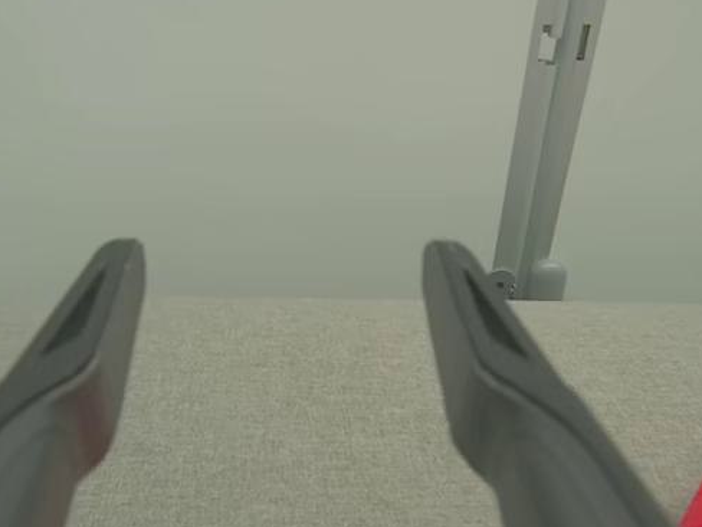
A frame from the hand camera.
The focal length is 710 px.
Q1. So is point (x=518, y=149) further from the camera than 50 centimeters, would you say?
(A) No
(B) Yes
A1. B

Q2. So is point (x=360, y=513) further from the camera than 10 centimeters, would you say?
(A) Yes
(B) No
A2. A

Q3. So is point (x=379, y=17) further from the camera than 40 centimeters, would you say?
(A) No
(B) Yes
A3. B

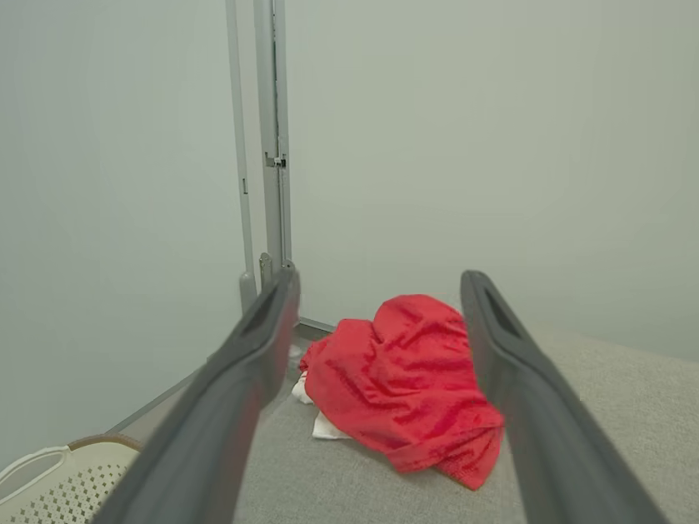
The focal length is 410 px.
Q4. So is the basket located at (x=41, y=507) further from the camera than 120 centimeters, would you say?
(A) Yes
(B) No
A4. B

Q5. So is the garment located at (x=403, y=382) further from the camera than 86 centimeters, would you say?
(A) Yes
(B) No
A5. B

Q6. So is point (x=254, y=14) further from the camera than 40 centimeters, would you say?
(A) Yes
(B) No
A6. A

